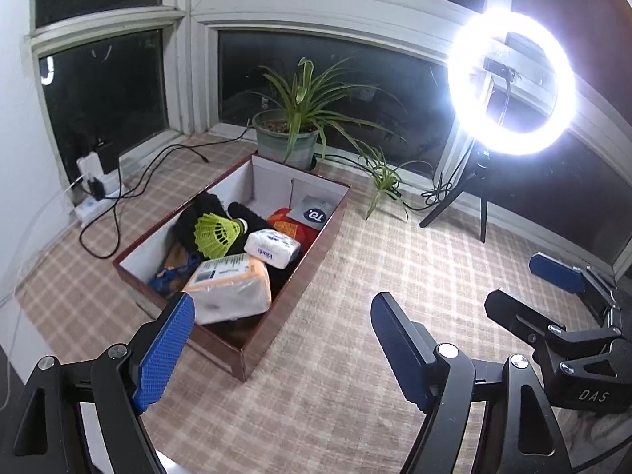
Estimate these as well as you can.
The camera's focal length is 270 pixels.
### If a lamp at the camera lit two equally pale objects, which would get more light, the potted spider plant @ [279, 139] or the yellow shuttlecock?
the yellow shuttlecock

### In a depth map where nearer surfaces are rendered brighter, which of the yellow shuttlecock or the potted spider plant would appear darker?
the potted spider plant

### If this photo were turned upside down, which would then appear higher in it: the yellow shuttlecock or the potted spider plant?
the yellow shuttlecock

